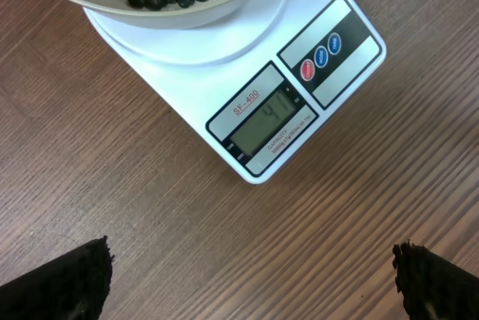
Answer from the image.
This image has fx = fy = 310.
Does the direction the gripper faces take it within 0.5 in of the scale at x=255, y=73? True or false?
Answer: False.
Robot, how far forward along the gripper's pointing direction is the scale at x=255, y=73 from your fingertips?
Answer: 5.9 in.
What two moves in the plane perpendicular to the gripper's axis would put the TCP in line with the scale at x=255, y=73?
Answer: Left: 0.2 in, up: 0.9 in.
